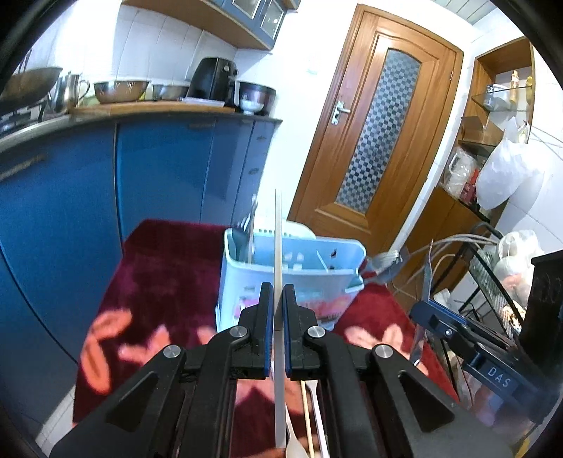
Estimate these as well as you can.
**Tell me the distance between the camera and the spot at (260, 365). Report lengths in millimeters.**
66mm

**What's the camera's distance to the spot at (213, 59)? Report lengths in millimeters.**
807mm

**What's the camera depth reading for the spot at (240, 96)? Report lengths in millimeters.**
1160mm

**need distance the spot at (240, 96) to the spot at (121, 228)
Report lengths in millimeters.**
1095mm

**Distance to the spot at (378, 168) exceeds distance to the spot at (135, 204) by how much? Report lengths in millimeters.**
829mm

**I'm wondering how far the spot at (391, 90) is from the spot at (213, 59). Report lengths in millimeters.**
1146mm

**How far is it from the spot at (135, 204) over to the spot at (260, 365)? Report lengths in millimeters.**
673mm

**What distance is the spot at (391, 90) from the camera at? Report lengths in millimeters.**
1097mm

